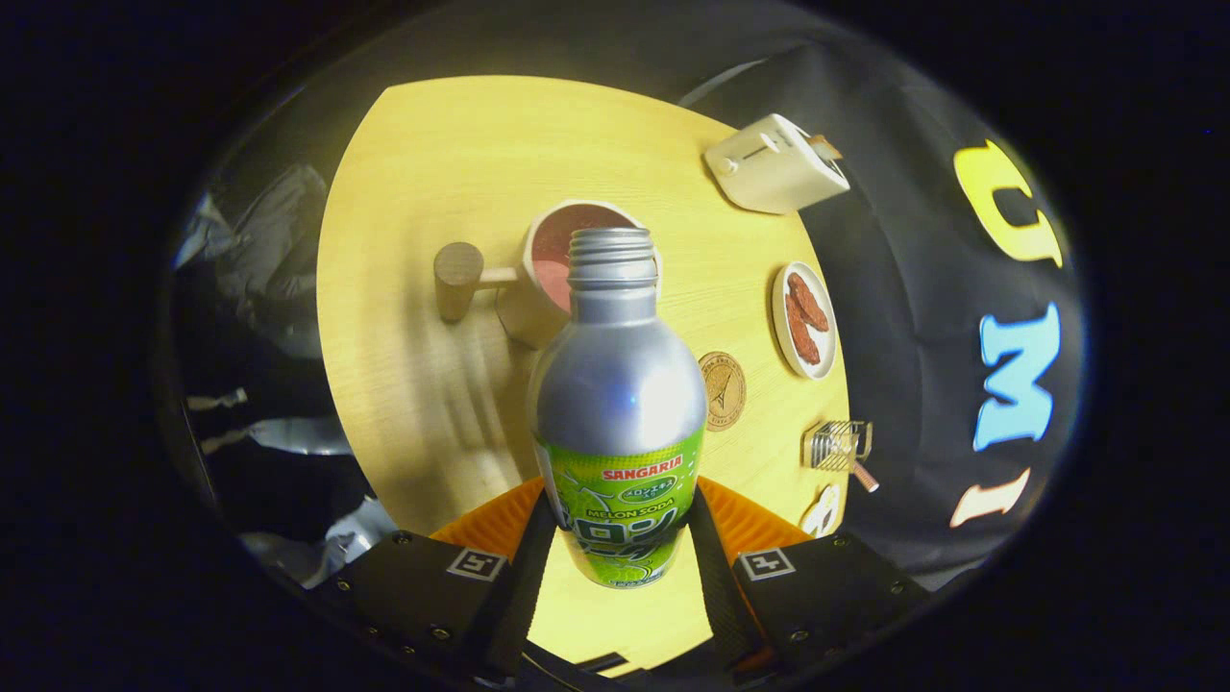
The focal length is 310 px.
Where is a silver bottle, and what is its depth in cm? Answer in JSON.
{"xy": [615, 394], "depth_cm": 8.4}
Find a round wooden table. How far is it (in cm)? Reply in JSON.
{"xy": [452, 173], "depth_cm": 22.4}
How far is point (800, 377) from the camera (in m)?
0.43
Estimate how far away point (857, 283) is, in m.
0.55
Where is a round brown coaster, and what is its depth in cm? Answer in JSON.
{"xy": [723, 390], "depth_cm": 33.7}
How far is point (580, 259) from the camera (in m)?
0.09
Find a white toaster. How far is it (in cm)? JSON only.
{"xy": [776, 163], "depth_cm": 31.2}
